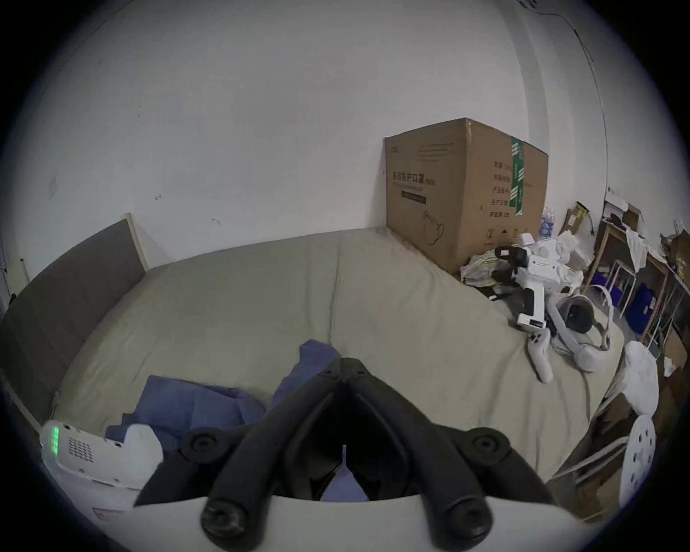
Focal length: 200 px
the spot at pixel column 323, row 214 depth estimate = 1.019m.
the spot at pixel column 336, row 236 depth estimate = 0.984m.
the spot at pixel column 399, row 118 depth estimate = 0.839m.
the spot at pixel column 230, row 357 depth estimate = 0.362m.
the spot at pixel column 510, row 166 depth estimate = 0.460m.
the spot at pixel column 449, row 352 depth estimate = 0.352m.
